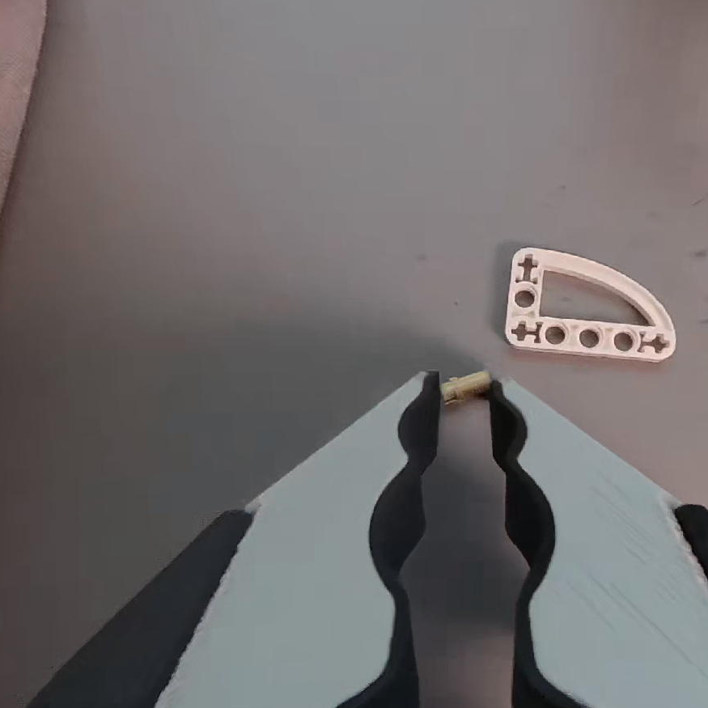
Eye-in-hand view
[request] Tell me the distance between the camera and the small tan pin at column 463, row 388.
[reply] 15.0 cm.
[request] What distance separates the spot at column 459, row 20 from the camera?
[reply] 17.2 cm.
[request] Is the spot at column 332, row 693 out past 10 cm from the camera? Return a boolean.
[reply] False
